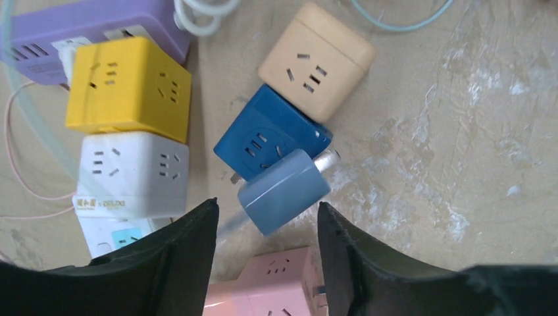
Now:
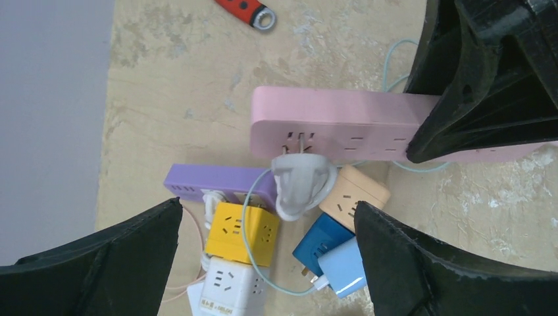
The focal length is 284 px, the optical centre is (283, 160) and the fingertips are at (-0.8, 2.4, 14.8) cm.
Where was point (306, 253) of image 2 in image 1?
[234, 148]
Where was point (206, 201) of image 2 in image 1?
[64, 58]
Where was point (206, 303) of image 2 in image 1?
[85, 202]
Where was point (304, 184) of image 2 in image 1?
out of view
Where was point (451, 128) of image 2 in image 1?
out of view
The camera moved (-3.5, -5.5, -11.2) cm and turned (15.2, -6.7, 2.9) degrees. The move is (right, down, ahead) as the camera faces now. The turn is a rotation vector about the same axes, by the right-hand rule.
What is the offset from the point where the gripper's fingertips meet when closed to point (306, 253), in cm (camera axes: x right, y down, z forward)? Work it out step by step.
Match in image 1: (234, 148)
Lens distortion: small
With the camera's turn undone = (234, 148) rotated by (-15.2, 6.7, -2.9) degrees = (268, 226)
Shift in x = 268 - 306 = -38 px
Pixels from centre = 268 - 283 = -15 px
Depth = (focal length · move right - pixels from centre · move ahead) / shift = (284 · (-3.5) - (-15) · (-11.2)) / (-38) = (-994 - 168) / (-38) = -1162 / (-38) = 30.6 cm
Right of the camera = (x - centre x) · depth / focal length = (306 - 283) · 30.6 / 284 = 2.5 cm
Down from the camera = (y - centre y) · depth / focal length = (253 - 160) · 30.6 / 284 = 10.0 cm
From the fingertips = (right, down, depth) - fingertips = (2.5, 10.0, 30.6) - (-0.8, 2.4, 14.8) = (3.3, 7.6, 15.8) cm
Would closing now pinch that exact spot? no
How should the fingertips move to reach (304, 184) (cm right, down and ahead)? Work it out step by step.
Match in image 1: out of view, so can't triangulate
Depth ≈ 15.7 cm
Right of the camera = (x - centre x) · depth / focal length = (304 - 283) · 15.7 / 284 = 1.2 cm
Down from the camera = (y - centre y) · depth / focal length = (184 - 160) · 15.7 / 284 = 1.3 cm
From the fingertips = (right, down, depth) - fingertips = (1.2, 1.3, 15.7) - (-0.8, 2.4, 14.8) = (2.0, -1.1, 0.9) cm
Would closing now pinch that exact spot? maybe
